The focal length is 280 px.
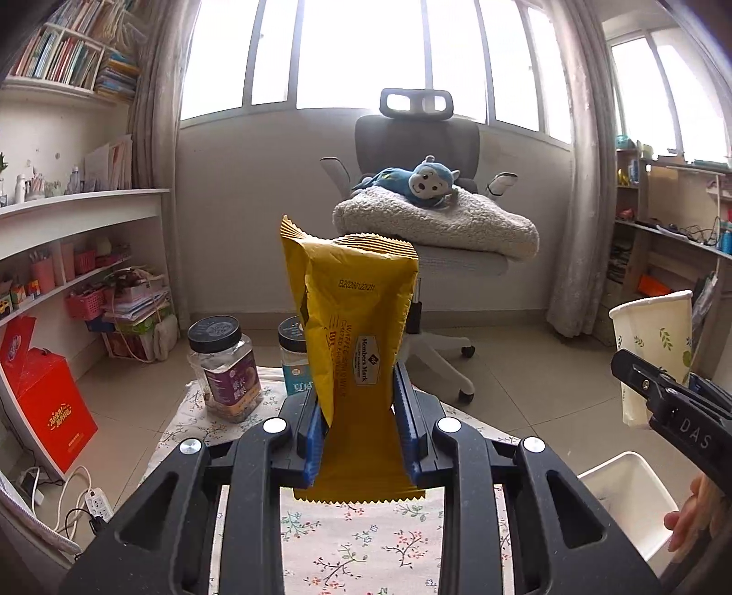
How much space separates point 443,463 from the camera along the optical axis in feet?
0.22

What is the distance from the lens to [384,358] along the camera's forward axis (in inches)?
3.94

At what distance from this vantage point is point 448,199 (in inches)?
29.07

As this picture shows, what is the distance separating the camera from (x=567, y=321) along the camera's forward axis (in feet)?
3.87

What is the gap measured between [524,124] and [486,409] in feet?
4.73

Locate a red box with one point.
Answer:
(46, 403)

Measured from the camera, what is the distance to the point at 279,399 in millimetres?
501

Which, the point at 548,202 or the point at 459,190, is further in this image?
the point at 548,202

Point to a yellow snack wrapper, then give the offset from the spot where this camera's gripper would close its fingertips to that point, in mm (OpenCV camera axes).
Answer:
(355, 338), offset (-2, -22, -32)

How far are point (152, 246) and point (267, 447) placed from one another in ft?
4.69

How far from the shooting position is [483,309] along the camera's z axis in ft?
4.68

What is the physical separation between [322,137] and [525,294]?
1347 millimetres

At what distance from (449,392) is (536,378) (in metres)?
0.41

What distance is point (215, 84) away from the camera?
953 millimetres

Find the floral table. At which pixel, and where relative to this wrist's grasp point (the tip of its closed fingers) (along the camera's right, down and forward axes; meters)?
(362, 545), offset (0.002, 0.252, 0.113)

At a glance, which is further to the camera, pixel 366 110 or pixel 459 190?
pixel 366 110

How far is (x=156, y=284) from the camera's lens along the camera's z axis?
1.05 metres

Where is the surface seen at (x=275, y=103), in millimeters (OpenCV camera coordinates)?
(-390, -921, 1019)

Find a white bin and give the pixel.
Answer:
[627, 499]

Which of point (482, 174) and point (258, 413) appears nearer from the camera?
point (258, 413)

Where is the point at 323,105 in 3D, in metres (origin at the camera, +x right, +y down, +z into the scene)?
(-0.171, -0.908, 1.064)
